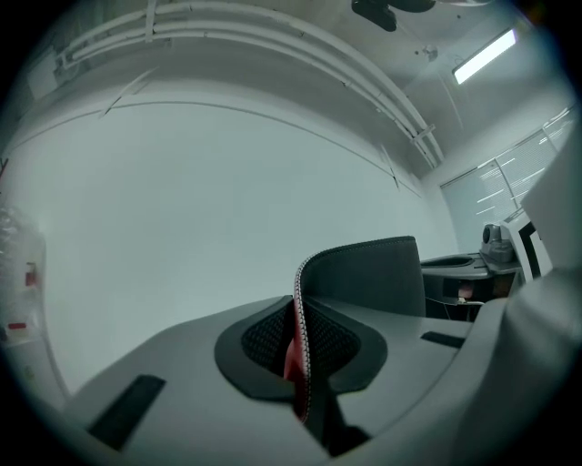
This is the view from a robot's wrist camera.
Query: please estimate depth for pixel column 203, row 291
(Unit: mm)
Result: 339 mm
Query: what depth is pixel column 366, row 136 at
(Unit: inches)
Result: 51.1 in
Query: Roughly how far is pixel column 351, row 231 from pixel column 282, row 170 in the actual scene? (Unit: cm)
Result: 44.1 cm
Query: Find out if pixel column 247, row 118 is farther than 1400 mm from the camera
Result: nope
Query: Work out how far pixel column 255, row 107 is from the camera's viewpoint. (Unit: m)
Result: 0.662 m
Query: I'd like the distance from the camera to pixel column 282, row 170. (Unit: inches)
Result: 23.2 in
